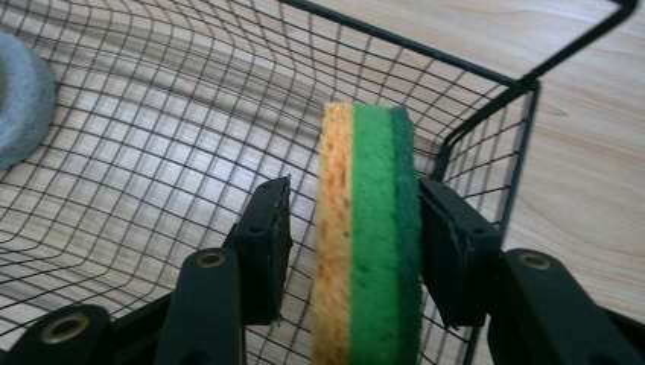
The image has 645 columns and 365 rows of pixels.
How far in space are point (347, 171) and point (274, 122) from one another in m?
0.12

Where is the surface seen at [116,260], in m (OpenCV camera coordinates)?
(-0.109, 0.042, 0.175)

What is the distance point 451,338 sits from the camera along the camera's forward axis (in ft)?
0.56

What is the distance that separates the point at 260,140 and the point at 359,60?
7.9 centimetres

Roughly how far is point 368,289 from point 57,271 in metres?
0.18

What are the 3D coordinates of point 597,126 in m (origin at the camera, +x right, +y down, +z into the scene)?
(0.165, -0.033, 0.197)

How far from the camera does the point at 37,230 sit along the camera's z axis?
177mm

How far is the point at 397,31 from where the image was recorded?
0.21 meters

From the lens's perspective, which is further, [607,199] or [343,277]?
[607,199]

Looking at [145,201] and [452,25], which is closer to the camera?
[145,201]

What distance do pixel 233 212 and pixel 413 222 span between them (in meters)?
0.12

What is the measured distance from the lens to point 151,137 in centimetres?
18.9

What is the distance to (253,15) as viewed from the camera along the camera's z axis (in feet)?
0.68

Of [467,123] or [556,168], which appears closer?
[467,123]

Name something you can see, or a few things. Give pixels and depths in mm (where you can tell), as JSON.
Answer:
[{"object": "yellow-green sponge", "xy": [368, 251], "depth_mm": 78}, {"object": "wire basket", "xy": [487, 114]}]

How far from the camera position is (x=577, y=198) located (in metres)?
0.19

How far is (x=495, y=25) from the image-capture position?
21.0 centimetres

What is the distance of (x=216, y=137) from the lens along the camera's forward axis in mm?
190
